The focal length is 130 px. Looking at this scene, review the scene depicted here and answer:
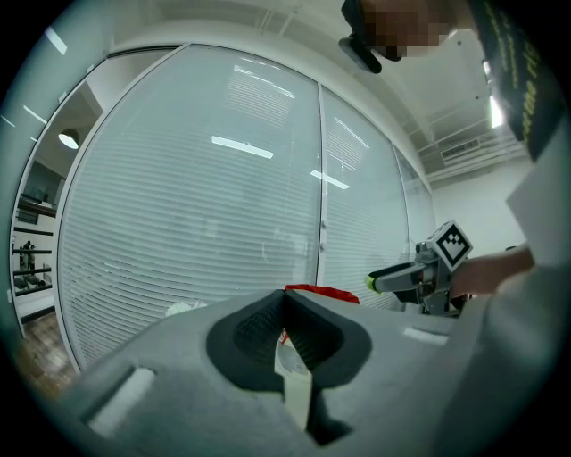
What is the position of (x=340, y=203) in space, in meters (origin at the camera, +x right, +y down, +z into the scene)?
(0.270, -0.116, 0.627)

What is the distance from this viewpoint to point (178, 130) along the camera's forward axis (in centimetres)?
35.9

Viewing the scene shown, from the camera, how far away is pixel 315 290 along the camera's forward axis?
1.237ft

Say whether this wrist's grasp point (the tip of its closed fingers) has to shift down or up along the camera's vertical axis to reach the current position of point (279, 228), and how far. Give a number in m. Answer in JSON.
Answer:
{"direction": "up", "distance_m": 0.045}

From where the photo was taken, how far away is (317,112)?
68.1cm

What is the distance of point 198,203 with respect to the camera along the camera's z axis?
0.380 meters

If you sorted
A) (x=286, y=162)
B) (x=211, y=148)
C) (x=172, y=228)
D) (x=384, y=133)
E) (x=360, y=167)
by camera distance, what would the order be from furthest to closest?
(x=384, y=133) → (x=360, y=167) → (x=286, y=162) → (x=211, y=148) → (x=172, y=228)

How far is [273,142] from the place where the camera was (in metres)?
0.521

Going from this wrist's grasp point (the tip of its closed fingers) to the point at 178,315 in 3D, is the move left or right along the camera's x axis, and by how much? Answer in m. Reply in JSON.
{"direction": "left", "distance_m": 0.069}

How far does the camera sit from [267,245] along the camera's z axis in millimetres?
458

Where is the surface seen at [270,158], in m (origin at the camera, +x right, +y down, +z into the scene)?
(-0.058, -0.275, 0.506)

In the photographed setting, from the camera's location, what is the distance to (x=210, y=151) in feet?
1.341

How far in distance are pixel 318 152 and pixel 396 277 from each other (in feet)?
2.102

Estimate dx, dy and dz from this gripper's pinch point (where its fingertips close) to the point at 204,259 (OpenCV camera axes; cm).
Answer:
(-25.3, 4.6, 25.9)

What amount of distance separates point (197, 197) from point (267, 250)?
0.288 metres

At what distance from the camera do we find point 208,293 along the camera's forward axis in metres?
0.357

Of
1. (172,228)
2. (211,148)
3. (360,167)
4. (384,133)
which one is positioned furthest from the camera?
(384,133)

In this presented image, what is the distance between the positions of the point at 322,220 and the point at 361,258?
332 millimetres

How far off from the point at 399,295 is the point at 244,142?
66.5 centimetres

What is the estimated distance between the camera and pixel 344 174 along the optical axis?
67.6cm

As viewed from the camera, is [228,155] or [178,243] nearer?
[178,243]

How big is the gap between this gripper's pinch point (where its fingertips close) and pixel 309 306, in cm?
3.2

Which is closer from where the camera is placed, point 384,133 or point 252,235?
point 252,235

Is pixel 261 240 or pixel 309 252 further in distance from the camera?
pixel 309 252

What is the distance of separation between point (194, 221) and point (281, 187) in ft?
1.084

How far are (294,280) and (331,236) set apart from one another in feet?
0.813

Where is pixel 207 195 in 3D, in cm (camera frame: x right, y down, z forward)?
(-25.2, -10.0, 39.4)
